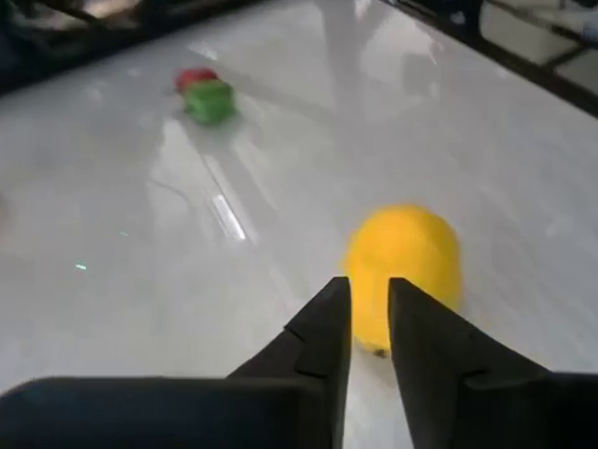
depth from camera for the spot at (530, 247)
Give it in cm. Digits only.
20.0
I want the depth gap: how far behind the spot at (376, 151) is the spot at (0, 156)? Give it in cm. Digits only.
7.8
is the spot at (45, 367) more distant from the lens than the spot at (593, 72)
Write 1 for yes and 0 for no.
0
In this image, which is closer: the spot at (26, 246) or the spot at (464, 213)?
spot at (464, 213)
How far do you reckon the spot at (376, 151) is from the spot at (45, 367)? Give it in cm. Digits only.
22.3
